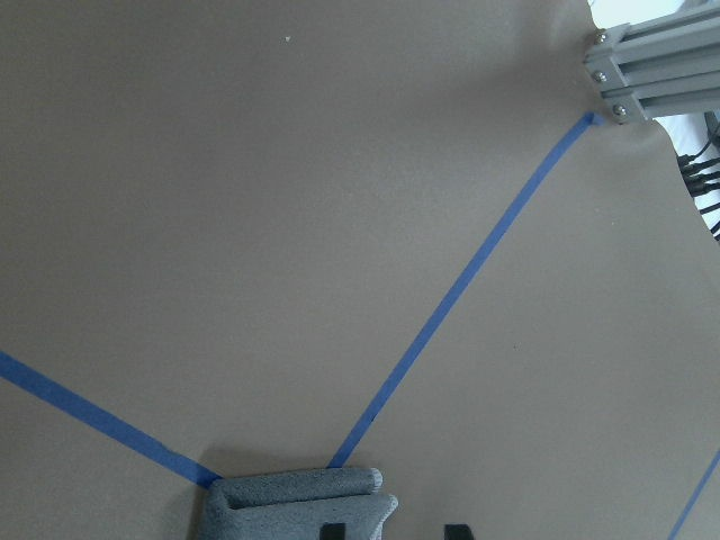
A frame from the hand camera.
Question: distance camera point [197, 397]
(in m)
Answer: about 0.291 m

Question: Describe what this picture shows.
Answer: A dull brownish-grey surface with blue lines on it is seen from above, with a folded grey cloth at the bottom edge and a grooved metal bar at the top right.

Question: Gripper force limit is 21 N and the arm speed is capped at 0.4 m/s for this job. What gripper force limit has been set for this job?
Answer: The gripper force limit is 21 N.

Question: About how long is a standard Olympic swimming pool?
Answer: 50 metres

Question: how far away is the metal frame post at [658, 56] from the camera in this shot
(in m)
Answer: about 0.339 m

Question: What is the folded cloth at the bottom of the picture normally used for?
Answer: A cloth like that is normally used for wiping or drying things.

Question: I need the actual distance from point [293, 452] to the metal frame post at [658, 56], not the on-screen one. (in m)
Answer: about 0.346 m

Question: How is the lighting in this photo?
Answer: Dim and fairly even

